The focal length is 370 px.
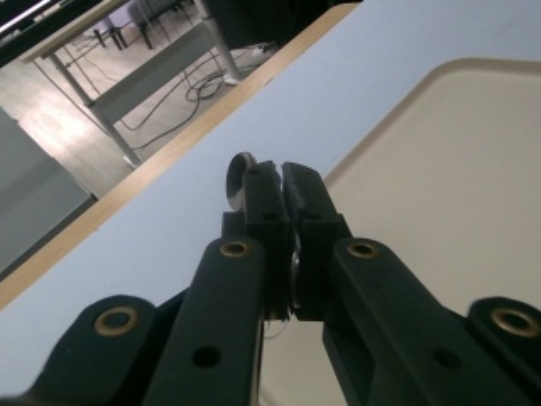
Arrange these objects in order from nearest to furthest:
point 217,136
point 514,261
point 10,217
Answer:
1. point 514,261
2. point 217,136
3. point 10,217

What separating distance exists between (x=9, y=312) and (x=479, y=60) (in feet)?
1.917

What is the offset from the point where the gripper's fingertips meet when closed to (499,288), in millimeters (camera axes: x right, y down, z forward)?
(144, 58, 128)

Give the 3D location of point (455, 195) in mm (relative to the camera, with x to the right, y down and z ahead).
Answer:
(145, -6, 294)

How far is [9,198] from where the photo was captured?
1594 millimetres

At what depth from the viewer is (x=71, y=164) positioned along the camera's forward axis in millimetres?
2364

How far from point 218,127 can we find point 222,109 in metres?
0.101

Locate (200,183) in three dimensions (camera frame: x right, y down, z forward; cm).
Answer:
(-8.6, -2.4, 44.2)

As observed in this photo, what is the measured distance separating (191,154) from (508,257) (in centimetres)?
37.5

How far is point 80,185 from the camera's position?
1.783 m

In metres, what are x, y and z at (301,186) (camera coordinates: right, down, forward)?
(0.009, -0.005, 0.108)

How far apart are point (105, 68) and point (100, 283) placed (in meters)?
3.707

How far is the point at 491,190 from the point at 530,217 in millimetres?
34

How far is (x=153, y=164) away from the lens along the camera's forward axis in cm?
56.1

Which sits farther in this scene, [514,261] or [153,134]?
[153,134]

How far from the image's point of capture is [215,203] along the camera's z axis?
0.404 metres

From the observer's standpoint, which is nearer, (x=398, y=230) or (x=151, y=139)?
(x=398, y=230)

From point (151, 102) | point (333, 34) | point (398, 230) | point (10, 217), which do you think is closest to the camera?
point (398, 230)

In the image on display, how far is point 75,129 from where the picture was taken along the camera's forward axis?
2.830m

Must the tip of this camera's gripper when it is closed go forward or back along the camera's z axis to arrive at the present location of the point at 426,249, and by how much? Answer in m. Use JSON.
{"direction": "forward", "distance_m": 0.163}

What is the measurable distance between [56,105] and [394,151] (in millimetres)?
4002

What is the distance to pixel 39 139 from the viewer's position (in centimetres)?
297.9

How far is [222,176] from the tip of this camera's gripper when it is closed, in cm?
33.2

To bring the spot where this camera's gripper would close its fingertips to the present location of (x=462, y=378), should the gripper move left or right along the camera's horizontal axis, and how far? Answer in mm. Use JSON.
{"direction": "right", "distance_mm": 26}

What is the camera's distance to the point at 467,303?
236 millimetres

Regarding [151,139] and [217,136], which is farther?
[151,139]

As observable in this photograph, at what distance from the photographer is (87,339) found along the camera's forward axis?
55 mm
